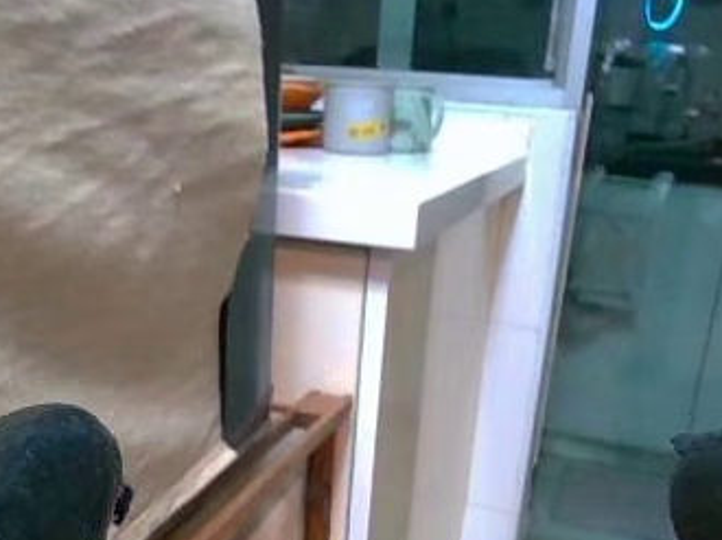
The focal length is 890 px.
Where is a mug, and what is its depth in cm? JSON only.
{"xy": [355, 106], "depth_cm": 99.7}
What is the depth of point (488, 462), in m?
1.22
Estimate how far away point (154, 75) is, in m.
0.38
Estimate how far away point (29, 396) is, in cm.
34.9
